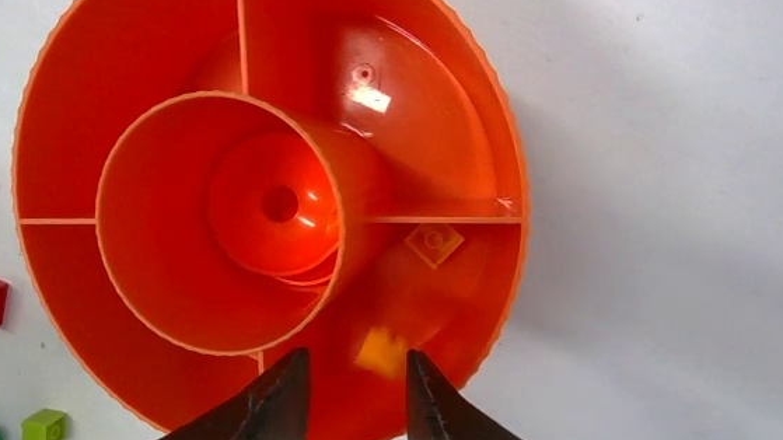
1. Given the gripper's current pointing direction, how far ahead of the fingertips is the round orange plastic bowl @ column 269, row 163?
2.8in
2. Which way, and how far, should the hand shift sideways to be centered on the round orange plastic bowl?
1.2in to the left
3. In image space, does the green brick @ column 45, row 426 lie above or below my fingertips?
below
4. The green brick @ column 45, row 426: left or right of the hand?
left
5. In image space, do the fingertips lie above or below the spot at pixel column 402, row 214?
below
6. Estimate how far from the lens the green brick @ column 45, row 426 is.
10.8in
